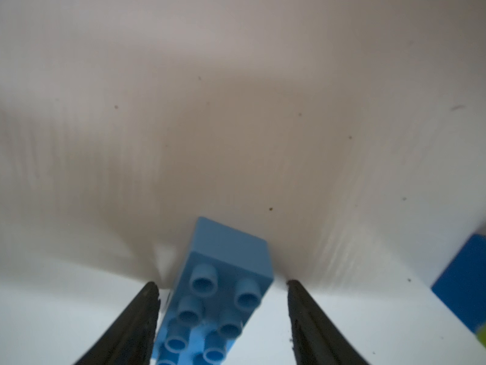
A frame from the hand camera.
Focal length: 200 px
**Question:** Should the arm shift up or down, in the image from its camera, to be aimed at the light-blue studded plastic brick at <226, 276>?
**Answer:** up

